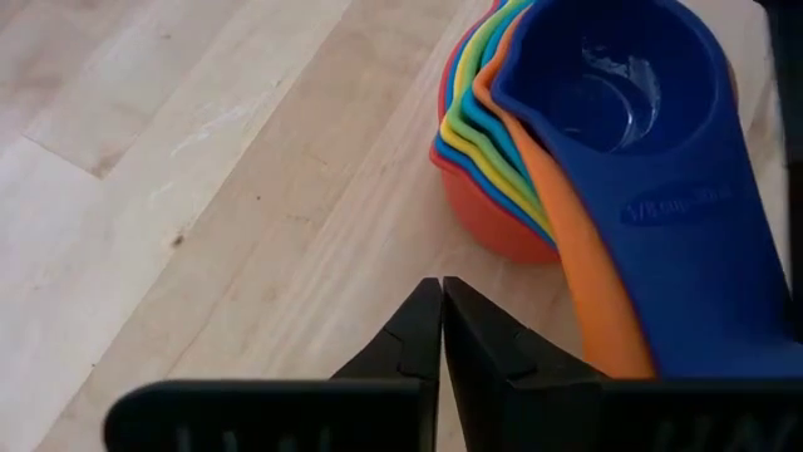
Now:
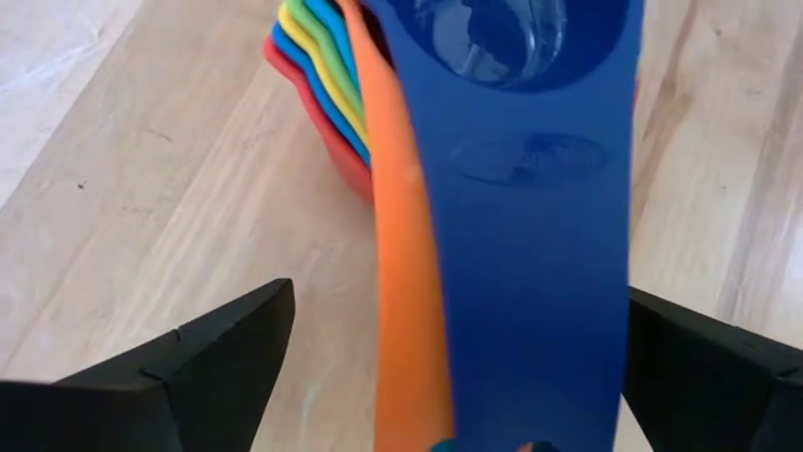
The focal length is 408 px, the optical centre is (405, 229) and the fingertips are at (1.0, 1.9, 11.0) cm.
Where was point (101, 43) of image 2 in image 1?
[278, 90]
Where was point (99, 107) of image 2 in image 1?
[275, 137]
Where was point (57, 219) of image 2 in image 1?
[239, 221]
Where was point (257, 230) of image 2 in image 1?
[391, 238]
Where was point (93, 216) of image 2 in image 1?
[266, 221]
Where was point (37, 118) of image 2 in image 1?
[230, 146]
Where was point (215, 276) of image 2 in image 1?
[357, 275]
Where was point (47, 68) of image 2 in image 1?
[239, 109]
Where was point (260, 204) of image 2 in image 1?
[394, 216]
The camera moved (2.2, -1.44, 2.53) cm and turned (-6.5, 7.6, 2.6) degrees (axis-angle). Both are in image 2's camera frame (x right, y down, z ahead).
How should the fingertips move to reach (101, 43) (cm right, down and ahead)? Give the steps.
Same point in image 1: (278, 90)
Lens distortion: small
Corrected for the turn = (278, 90) rotated by (6.5, -7.6, -2.6) degrees = (200, 34)
Parallax in x = 200 − 101 = 99 px
Pixels from centre = 200 − 405 = -205 px
Depth = (focal length × move right − pixels from centre × move ahead) ÷ parallax = (408 × 2.2 − (-205) × 2.53) ÷ 99 = (897.6 − (-518.65)) ÷ 99 = 1416.25 ÷ 99 = 14.3 cm
Right of the camera ≈ -10.8 cm
Down from the camera ≈ -6.6 cm
Offset = (right, down, depth) − fingertips = (-10.8, -6.6, 14.3) − (1.0, 1.9, 11.0) = (-11.8, -8.5, 3.3) cm
If I closed now, would that point be between the fingertips? no
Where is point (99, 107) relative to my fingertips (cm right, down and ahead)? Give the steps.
Same point in image 1: (275, 137)
Lens distortion: small
Corrected for the turn = (275, 137) rotated by (6.5, -7.6, -2.6) degrees = (201, 88)
Parallax in x = 201 − 99 = 102 px
Pixels from centre = 201 − 405 = -204 px
Depth = (focal length × move right − pixels from centre × move ahead) ÷ parallax = (408 × 2.2 − (-204) × 2.53) ÷ 102 = (897.6 − (-516.12)) ÷ 102 = 1413.72 ÷ 102 = 13.9 cm
Right of the camera ≈ -10.6 cm
Down from the camera ≈ -4.2 cm
Offset = (right, down, depth) − fingertips = (-10.6, -4.2, 13.9) − (1.0, 1.9, 11.0) = (-11.6, -6.1, 2.9) cm
If I closed now, would that point be between the fingertips? no
